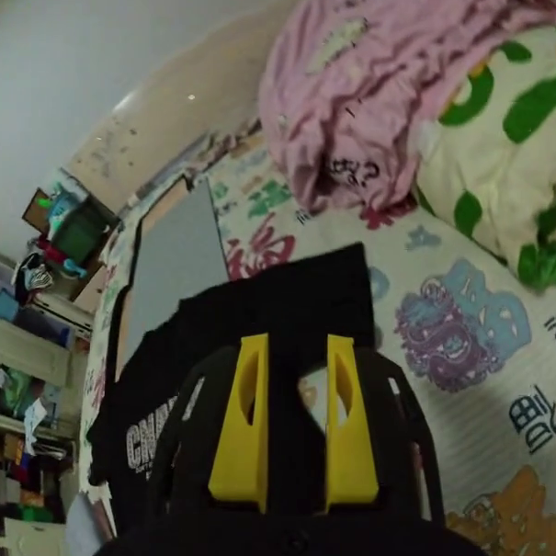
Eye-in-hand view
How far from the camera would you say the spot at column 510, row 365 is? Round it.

About 12 in.

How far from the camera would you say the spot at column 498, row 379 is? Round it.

About 12 in.

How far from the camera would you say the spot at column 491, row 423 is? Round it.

About 11 in.

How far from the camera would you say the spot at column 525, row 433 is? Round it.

About 9 in.

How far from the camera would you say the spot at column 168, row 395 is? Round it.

About 27 in.

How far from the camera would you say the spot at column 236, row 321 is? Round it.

About 28 in.

